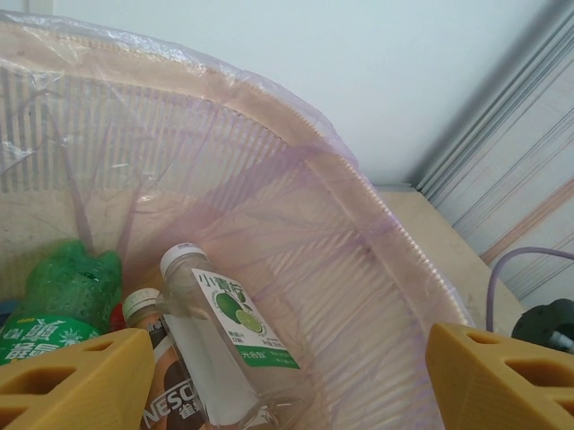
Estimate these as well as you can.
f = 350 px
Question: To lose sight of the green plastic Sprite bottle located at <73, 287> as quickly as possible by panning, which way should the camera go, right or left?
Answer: Right

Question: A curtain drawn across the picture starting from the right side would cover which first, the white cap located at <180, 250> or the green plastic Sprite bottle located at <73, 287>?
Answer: The white cap

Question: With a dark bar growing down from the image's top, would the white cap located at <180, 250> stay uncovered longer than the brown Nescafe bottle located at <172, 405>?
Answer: No

